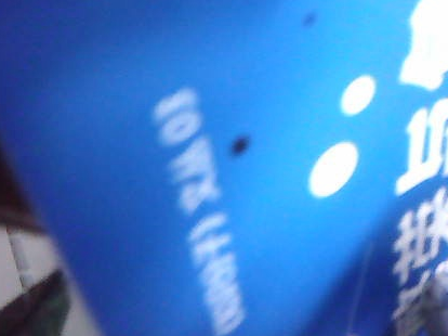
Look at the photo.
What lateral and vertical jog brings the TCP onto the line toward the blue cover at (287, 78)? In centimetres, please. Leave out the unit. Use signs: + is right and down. [+0.9, -5.5]
